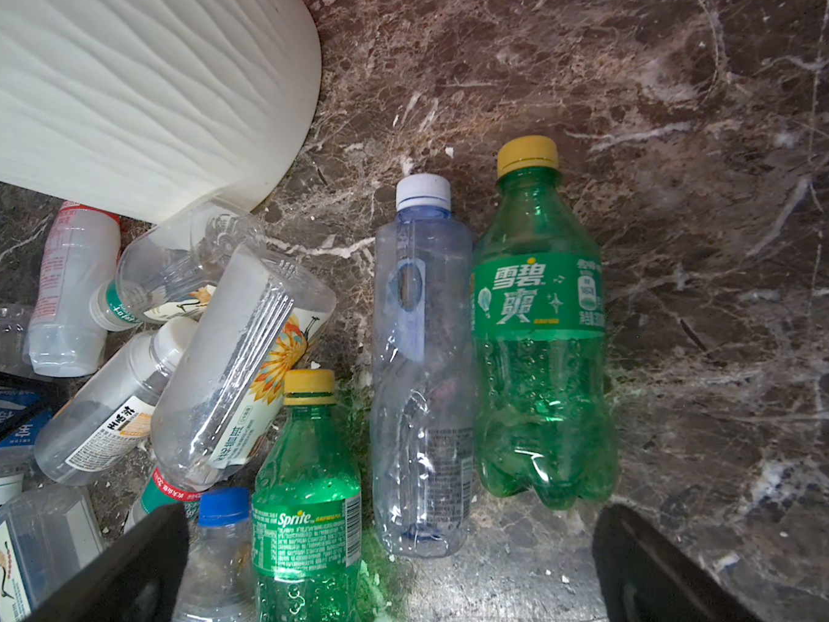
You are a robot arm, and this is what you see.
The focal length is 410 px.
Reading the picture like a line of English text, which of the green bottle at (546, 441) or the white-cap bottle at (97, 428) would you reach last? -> the green bottle
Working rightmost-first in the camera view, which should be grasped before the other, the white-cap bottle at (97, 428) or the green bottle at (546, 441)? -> the green bottle
